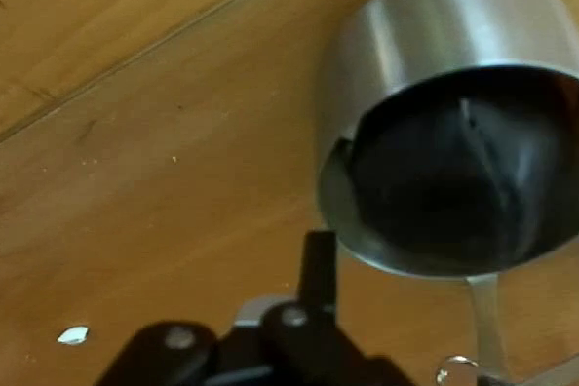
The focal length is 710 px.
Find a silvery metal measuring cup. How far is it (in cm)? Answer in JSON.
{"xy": [464, 20], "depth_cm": 18.1}
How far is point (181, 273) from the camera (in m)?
0.277
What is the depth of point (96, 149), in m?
0.238
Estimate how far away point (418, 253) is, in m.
0.217
